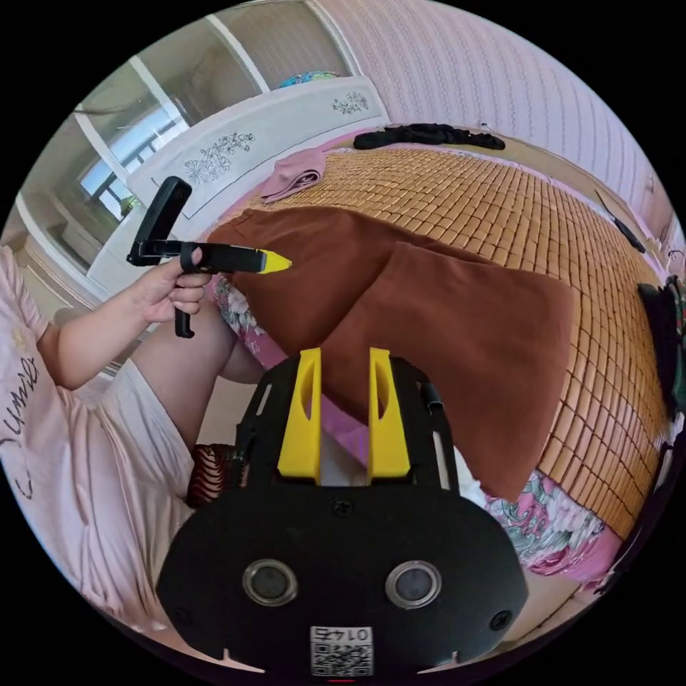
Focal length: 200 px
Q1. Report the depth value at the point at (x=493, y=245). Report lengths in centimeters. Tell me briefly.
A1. About 25.7cm.

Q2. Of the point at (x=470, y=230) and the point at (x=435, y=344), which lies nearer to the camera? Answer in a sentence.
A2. That would be the point at (x=435, y=344).

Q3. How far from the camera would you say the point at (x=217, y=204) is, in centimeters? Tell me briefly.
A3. Estimated at 77.7cm.

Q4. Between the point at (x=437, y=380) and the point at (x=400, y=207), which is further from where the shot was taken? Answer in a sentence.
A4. The more distant is the point at (x=400, y=207).

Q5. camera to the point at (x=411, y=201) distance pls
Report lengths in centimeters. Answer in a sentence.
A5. The depth is 36.1cm.

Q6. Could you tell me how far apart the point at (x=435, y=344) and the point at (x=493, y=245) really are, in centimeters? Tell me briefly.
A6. ~24.3cm

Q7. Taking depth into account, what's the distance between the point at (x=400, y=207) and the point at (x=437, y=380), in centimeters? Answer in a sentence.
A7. It's about 38.5cm.

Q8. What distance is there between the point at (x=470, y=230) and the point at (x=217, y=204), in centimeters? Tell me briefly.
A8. Just about 118.4cm.

